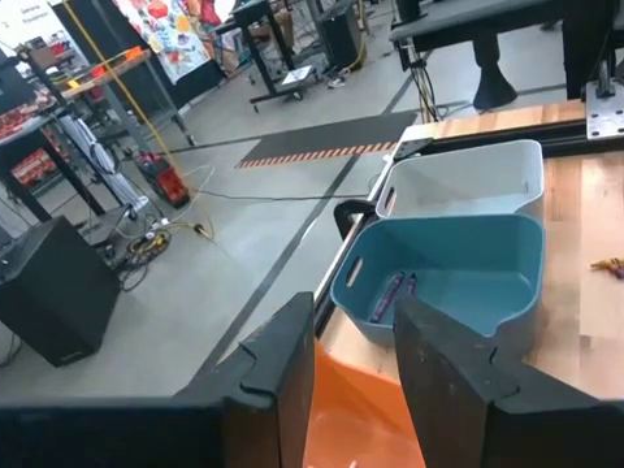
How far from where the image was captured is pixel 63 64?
4.176m

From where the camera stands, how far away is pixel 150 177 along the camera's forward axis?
10.668ft

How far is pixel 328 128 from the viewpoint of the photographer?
11.301 ft

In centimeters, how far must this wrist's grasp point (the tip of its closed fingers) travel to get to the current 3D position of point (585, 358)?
36.4

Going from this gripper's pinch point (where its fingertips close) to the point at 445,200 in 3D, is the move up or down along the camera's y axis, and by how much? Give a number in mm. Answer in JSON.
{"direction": "up", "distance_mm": 69}

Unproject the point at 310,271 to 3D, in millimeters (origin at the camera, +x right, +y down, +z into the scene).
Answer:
(-9, 181, 2063)

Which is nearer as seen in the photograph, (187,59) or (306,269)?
(306,269)

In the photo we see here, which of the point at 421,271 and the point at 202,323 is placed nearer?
the point at 421,271

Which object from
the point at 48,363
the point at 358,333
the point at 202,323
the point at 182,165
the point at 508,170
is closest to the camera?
the point at 358,333

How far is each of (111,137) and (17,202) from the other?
43.23 inches

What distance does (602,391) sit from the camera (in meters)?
0.344

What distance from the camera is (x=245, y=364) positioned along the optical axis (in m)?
0.068

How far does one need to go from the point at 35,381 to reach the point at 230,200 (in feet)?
5.213

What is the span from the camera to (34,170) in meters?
3.987

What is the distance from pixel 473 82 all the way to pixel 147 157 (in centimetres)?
250.3

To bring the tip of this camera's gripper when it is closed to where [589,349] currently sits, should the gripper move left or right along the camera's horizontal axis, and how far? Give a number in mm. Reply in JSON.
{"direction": "right", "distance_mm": 241}

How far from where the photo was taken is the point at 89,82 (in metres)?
3.597

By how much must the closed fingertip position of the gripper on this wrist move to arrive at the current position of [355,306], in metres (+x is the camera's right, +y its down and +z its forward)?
(0.039, 0.063, 0.373)

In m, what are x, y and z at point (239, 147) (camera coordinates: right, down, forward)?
(-0.662, -0.794, 3.891)

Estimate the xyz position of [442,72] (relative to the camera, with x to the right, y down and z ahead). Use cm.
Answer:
(106.1, -131.3, 340.2)

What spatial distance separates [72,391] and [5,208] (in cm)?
170.6

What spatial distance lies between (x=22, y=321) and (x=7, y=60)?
6.086 feet

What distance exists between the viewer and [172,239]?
2926mm

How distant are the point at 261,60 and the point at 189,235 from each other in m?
2.382

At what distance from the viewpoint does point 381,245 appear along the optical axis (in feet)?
1.715

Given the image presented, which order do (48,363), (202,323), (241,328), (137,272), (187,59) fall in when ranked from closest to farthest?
(241,328), (202,323), (48,363), (137,272), (187,59)

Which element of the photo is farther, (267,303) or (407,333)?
(267,303)
